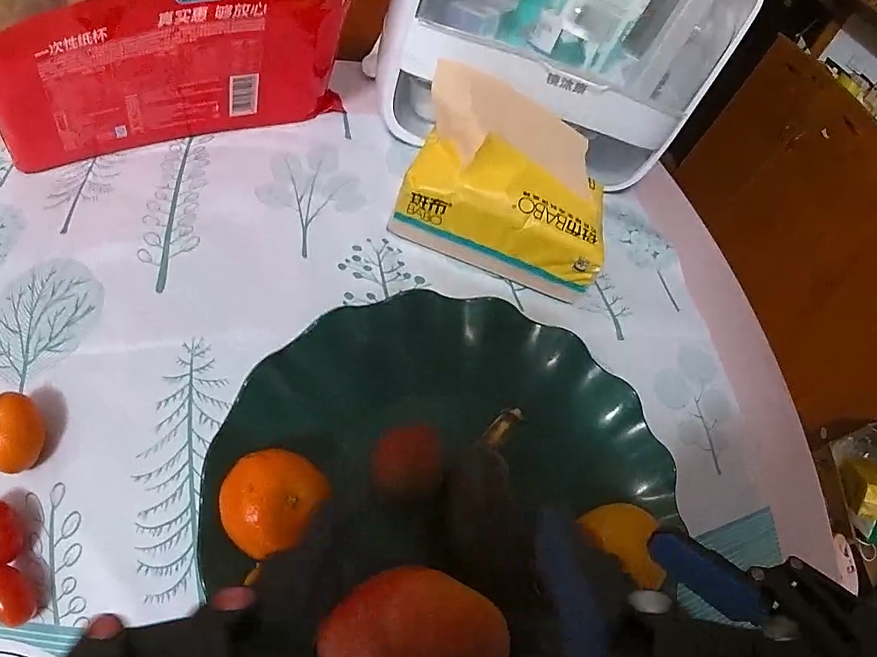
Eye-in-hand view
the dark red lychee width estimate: 0.030 m.
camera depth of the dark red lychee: 0.197 m.
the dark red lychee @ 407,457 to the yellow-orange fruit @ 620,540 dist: 0.100 m.
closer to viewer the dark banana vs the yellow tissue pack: The dark banana.
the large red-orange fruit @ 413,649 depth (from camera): 0.130 m.
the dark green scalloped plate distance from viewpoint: 0.253 m.
